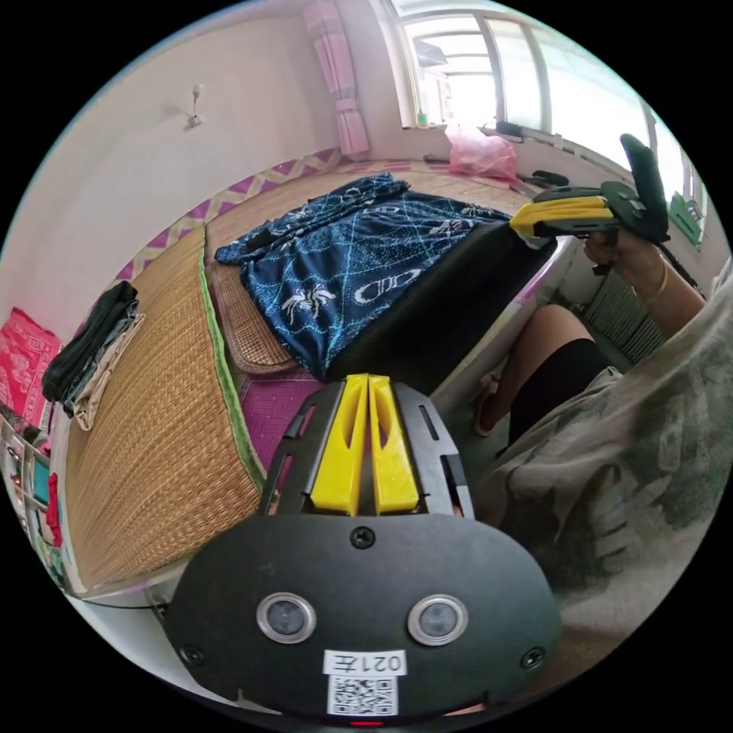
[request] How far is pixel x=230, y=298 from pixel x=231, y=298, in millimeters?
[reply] 4mm
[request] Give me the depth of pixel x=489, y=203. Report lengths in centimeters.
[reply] 47.9cm
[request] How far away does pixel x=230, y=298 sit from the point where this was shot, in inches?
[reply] 14.9in
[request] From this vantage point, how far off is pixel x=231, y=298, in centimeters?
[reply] 38.0cm
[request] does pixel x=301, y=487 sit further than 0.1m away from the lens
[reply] No
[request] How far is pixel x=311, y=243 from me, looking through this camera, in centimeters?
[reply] 42.6cm
